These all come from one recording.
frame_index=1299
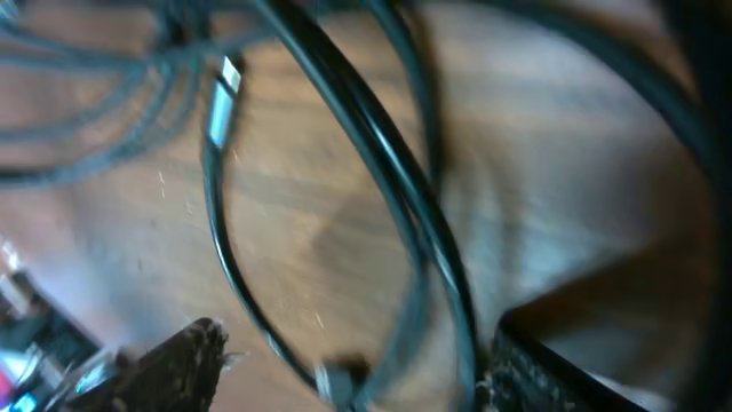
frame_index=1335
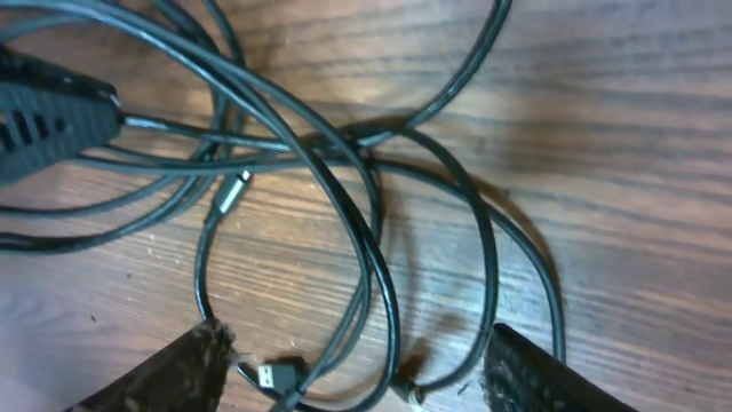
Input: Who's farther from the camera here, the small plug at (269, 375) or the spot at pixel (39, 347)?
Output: The spot at pixel (39, 347).
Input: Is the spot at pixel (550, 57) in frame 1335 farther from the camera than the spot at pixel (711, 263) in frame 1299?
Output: Yes.
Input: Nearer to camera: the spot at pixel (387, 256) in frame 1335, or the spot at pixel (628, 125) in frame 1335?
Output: The spot at pixel (628, 125) in frame 1335.
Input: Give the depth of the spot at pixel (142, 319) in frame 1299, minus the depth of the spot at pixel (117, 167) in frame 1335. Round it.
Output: 0.13 metres.
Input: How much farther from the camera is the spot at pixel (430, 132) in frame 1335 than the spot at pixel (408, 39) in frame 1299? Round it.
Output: 0.06 metres.
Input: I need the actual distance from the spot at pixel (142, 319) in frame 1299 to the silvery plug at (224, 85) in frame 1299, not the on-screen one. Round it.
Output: About 0.26 metres.
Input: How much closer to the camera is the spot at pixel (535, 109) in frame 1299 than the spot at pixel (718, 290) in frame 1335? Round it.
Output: 0.05 metres.
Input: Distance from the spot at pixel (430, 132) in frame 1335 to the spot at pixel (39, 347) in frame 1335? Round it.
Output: About 0.39 metres.
